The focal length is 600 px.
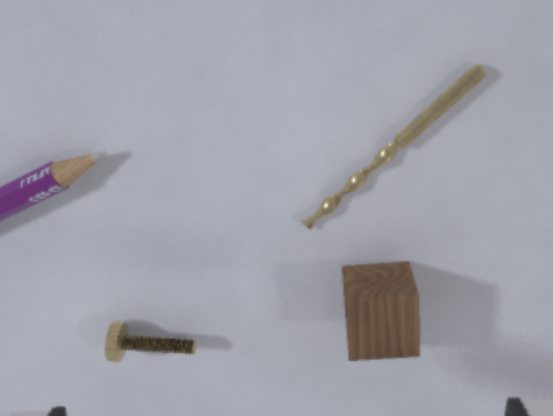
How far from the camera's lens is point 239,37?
0.503ft

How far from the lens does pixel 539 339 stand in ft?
0.604

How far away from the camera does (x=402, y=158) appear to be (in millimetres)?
163

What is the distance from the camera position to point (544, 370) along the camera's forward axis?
189 mm

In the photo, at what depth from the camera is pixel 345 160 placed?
0.165 metres

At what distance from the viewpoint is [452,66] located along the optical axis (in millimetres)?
153

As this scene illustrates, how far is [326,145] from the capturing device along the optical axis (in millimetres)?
163

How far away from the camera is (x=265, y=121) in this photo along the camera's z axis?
0.531 feet
